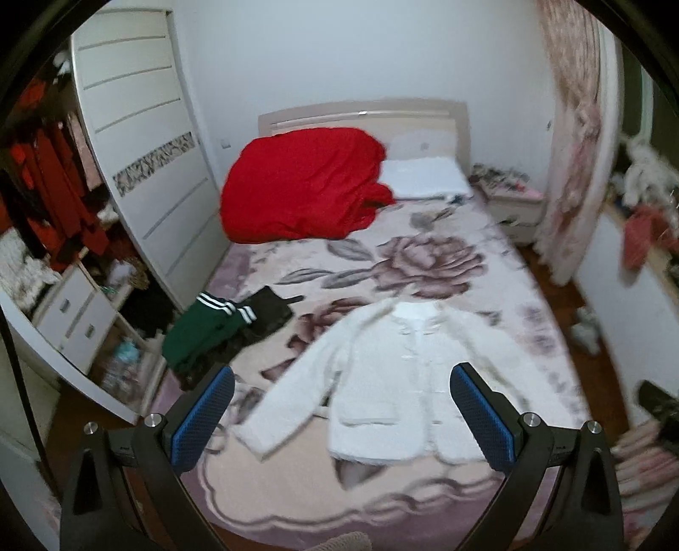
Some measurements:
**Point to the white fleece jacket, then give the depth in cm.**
(x=381, y=381), 63.0cm

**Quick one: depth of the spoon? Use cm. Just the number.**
not visible

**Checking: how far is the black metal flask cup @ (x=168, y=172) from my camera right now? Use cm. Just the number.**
not in the image

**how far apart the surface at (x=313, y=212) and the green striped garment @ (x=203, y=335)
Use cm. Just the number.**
68.3

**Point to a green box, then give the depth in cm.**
not visible

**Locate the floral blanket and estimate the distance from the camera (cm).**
(x=423, y=263), 94.8cm

